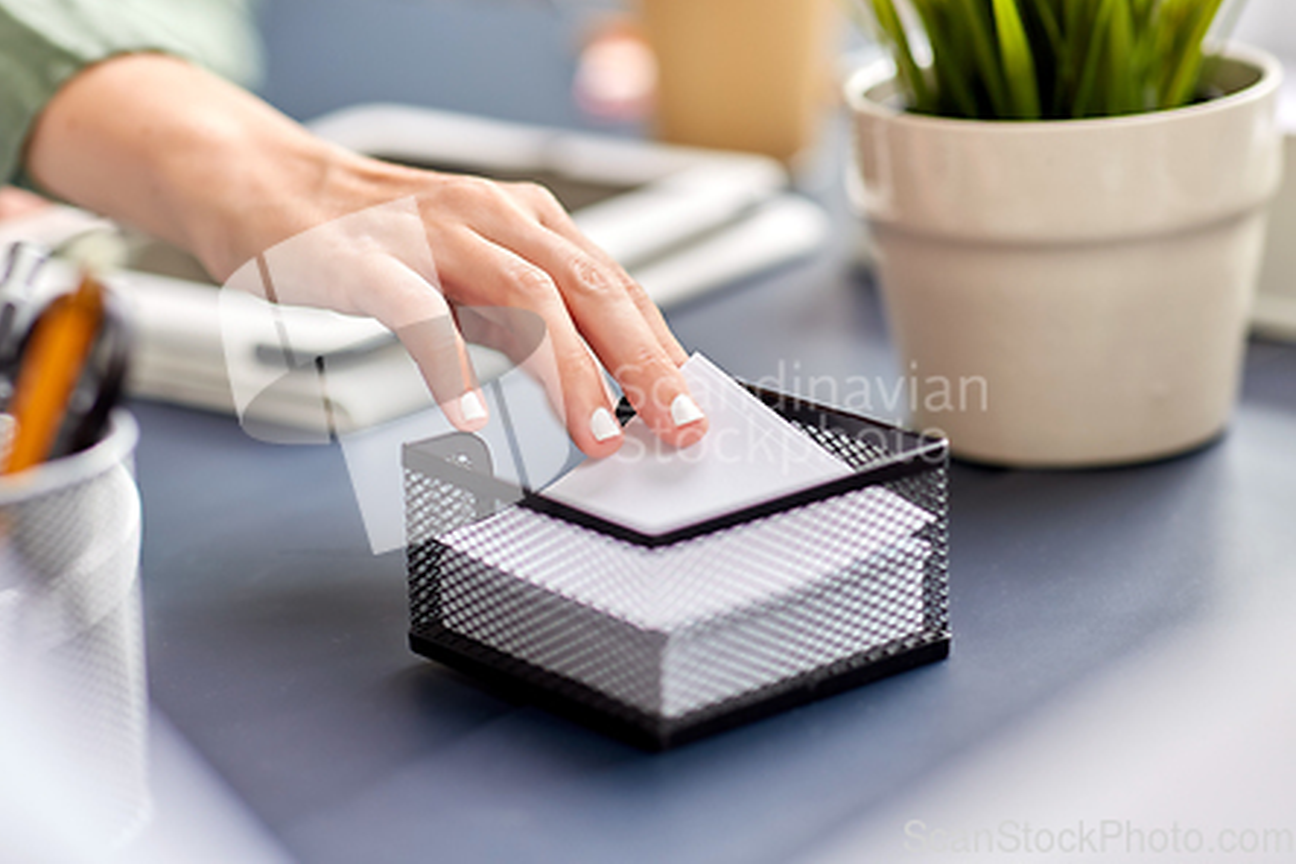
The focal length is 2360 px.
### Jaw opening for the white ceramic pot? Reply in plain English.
roughly 0.109 m

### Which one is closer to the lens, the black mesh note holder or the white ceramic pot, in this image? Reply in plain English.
The black mesh note holder is in front.

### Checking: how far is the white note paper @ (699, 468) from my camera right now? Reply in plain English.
That's 0.560 m.

